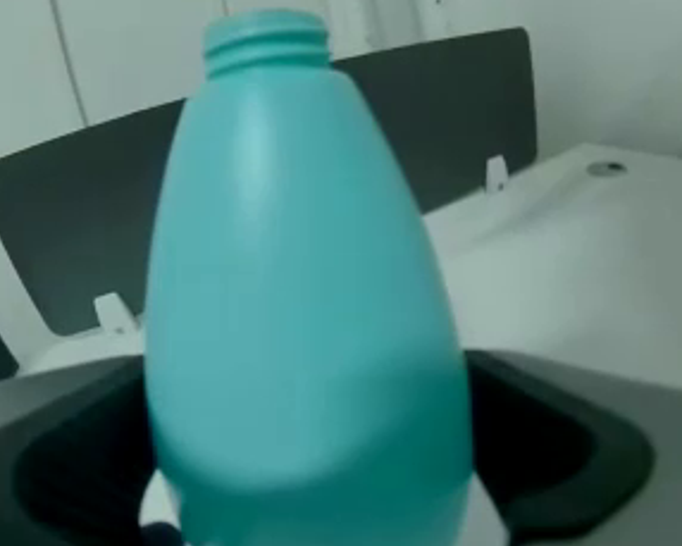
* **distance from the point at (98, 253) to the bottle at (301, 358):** 40.7 centimeters
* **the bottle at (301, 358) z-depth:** 6.3 centimeters
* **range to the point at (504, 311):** 34.3 centimeters
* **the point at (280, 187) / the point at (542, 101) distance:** 84.8 centimeters
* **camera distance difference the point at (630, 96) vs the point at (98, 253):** 15.8 centimeters
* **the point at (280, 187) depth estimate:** 5.9 centimeters
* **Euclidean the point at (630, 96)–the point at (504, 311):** 54.3 centimeters
